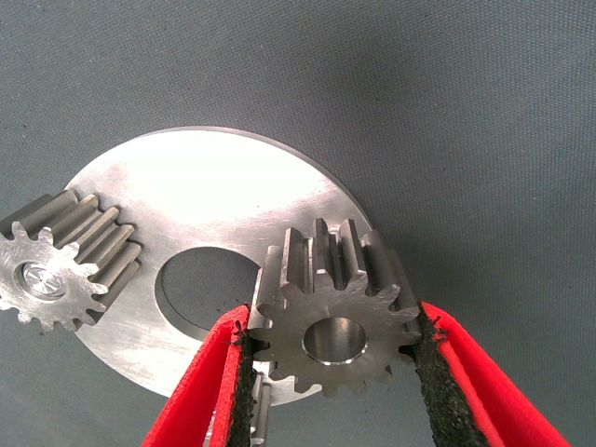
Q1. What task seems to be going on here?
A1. The gripper seems to be putting gears together on a metal plate.

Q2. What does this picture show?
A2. A gripper with red and black fingers holds a metal gear over a flat silver disc with a round hole in its middle, with another gear at the left, all above a dark grey surface.

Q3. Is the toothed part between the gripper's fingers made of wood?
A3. No, it looks like metal.

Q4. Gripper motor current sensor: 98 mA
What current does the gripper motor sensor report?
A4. 98 mA

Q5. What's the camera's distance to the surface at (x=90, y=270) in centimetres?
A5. 10.9

